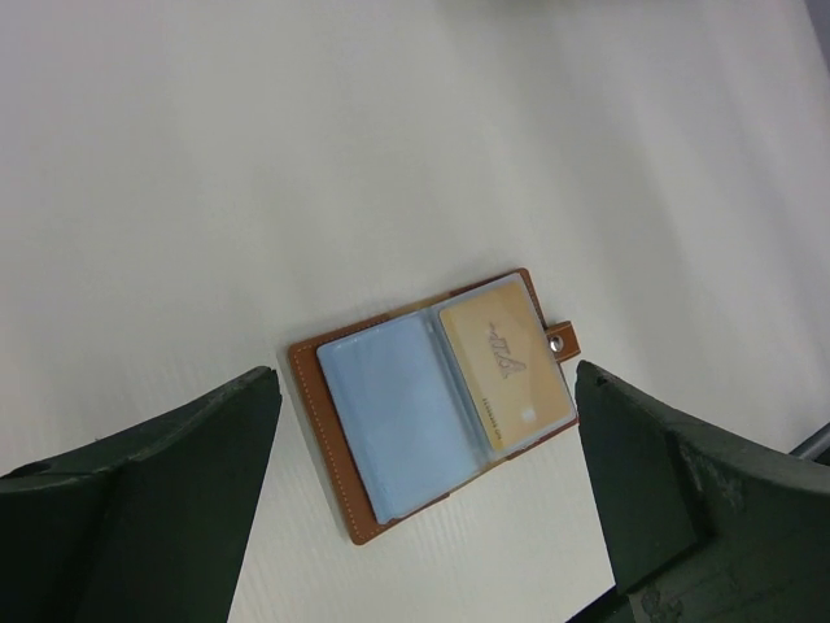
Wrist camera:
- left or right from the fingertips to the yellow card near (503,364): right
- remaining gripper advance to the yellow card near (503,364): 8.4 cm
- end effector tip to the card holder near (435,403) distance: 12.6 cm
